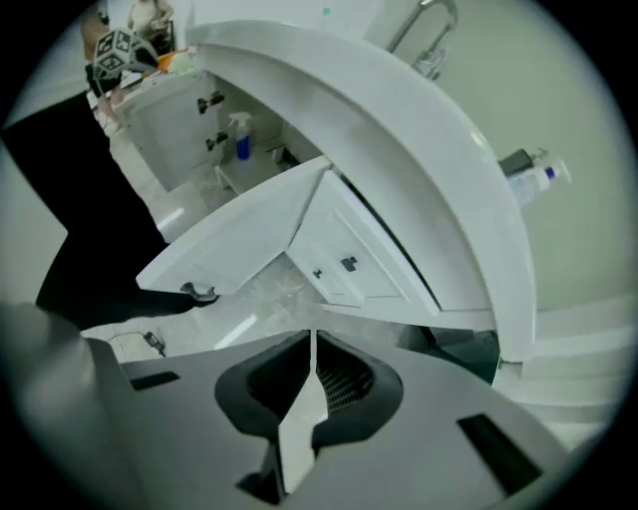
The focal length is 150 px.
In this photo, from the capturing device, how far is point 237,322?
685 mm

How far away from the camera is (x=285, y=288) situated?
2.604 feet

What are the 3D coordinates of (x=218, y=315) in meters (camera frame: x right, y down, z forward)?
(-0.505, 0.306, 0.665)

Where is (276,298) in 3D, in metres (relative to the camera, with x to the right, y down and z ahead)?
(-0.215, 0.226, 0.769)

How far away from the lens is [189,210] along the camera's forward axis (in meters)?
0.715

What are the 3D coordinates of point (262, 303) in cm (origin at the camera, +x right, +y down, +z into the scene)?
(-28.5, 24.9, 74.4)

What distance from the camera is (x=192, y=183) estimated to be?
0.746 m

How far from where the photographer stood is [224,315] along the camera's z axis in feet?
2.209

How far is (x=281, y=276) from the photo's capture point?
31.59 inches

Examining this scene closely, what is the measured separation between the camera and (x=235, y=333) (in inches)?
26.32

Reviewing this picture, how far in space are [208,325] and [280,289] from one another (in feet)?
1.406

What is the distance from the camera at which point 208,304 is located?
63.1 centimetres

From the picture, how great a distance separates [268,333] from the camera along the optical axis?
71.7cm
